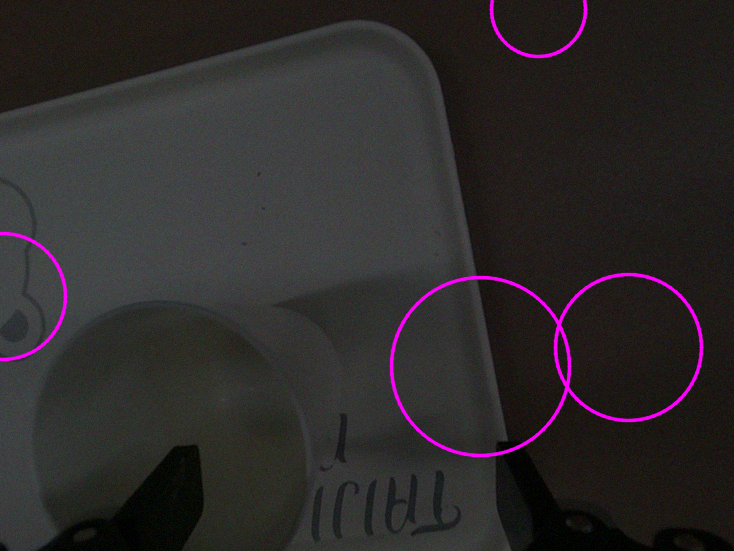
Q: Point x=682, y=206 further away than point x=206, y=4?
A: No.
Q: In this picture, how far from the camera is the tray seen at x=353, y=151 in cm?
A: 19.9
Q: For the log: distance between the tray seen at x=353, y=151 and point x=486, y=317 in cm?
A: 8.4
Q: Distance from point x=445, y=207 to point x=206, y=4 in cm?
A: 13.2
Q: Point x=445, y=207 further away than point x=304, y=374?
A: Yes.
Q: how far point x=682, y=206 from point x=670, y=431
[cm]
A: 8.5
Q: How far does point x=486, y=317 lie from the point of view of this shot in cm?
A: 19.5
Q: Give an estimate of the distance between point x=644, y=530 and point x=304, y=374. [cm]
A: 14.6
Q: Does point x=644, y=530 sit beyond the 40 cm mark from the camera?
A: No.
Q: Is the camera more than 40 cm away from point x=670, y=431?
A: No.
